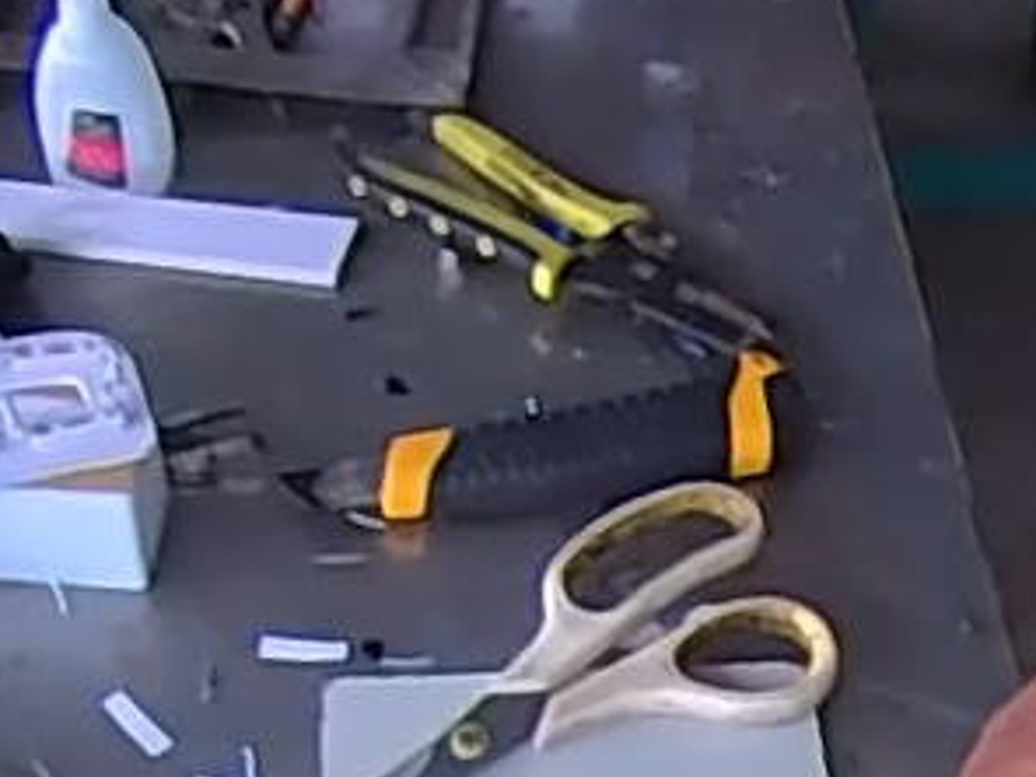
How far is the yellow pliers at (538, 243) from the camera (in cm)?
69.6
